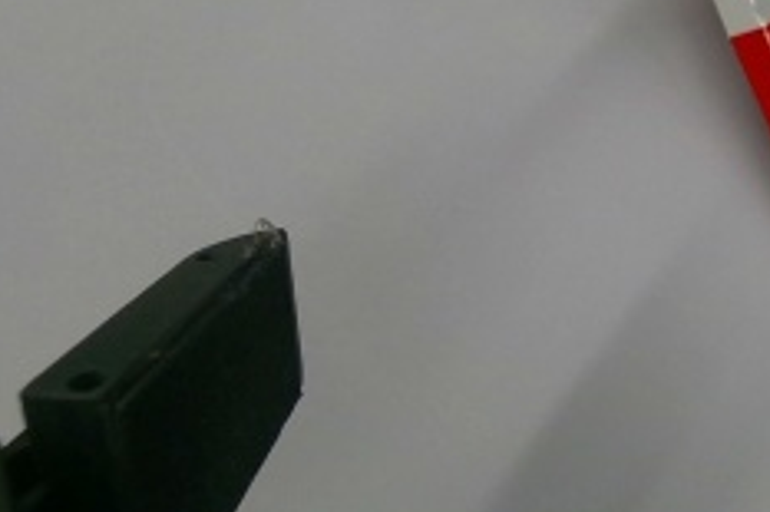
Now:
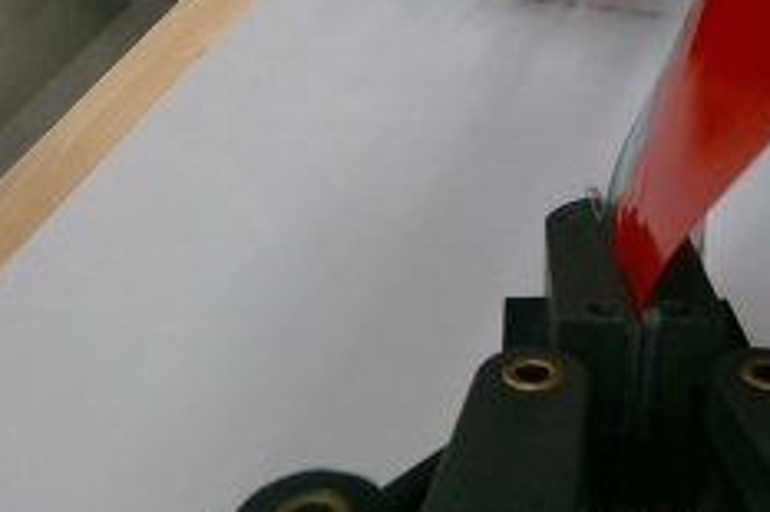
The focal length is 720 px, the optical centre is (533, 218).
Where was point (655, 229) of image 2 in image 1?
moved
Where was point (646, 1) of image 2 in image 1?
out of view
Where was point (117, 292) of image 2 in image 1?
out of view
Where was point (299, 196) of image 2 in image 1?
out of view
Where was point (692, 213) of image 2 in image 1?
moved
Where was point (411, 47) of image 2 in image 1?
out of view
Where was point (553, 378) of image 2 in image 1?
on the gripper
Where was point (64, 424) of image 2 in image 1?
out of view
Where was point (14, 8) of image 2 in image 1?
out of view
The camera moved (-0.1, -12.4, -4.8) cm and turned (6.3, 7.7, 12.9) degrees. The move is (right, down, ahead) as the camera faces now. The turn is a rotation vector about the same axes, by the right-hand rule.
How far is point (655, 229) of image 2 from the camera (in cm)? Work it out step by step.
Match in image 1: it moved, so can't triangulate
Depth by eye ≈ 9.1 cm
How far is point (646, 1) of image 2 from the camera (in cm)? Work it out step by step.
Match in image 1: out of view, so can't triangulate
Depth by eye ≈ 40.0 cm
